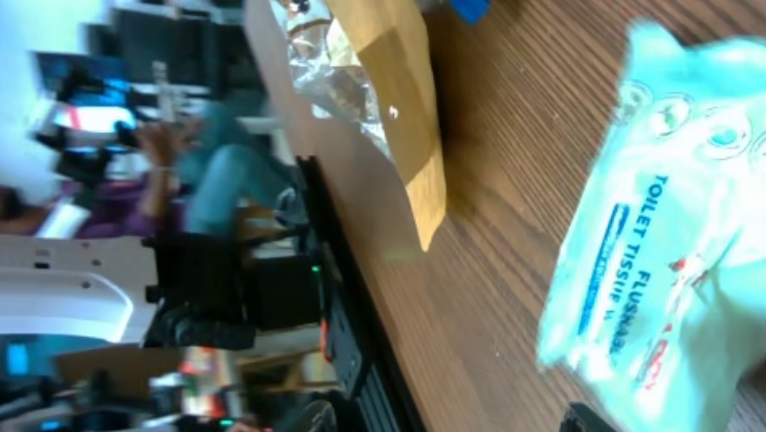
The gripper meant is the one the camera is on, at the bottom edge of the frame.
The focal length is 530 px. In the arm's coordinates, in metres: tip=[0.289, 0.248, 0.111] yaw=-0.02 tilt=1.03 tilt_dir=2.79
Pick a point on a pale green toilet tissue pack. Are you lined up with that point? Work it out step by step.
Pale green toilet tissue pack: pixel (728, 167)
Where the gripper would land, going straight down: (734, 338)
Error right in the image ~ -0.002 m
Error up in the image ~ 0.047 m
Image right, in the arm's axes = (cos(yaw), sin(yaw)) = (cos(-0.02), sin(-0.02)) = (1.000, -0.020)
Image up, in the arm's axes = (-sin(yaw), cos(yaw)) = (0.020, 1.000)
Move = error right * image right + error up * image up = -0.002 * (1.000, -0.020) + 0.047 * (0.020, 1.000) = (-0.001, 0.047) m
Target = tip + move = (0.289, 0.248) + (-0.001, 0.047) = (0.288, 0.295) m
Length of the move = sqrt((-0.001)**2 + 0.047**2) = 0.047 m
Lined up (within 0.02 m)? 0.047 >= 0.02, so no
